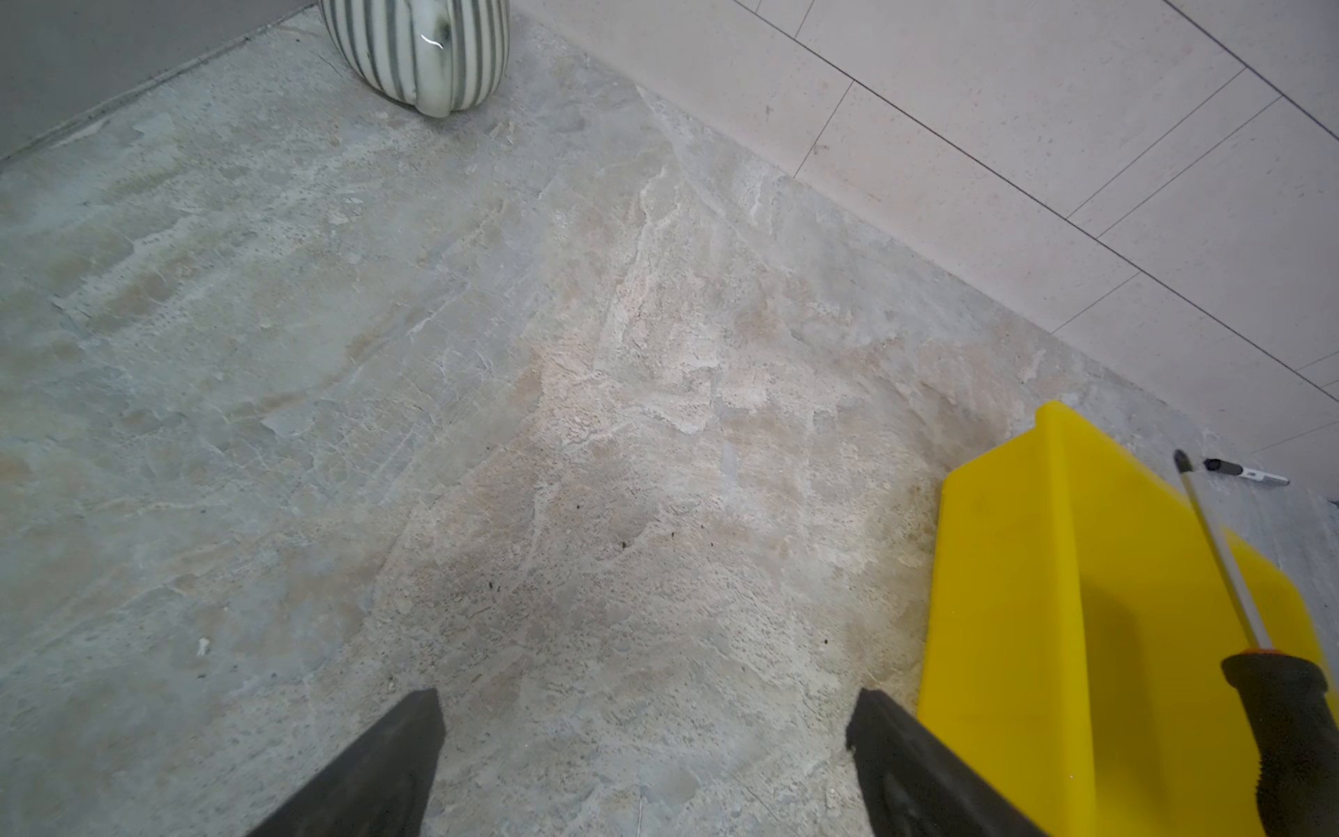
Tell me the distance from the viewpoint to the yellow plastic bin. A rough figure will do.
about 29 centimeters
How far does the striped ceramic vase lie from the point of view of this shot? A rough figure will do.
about 25 centimeters
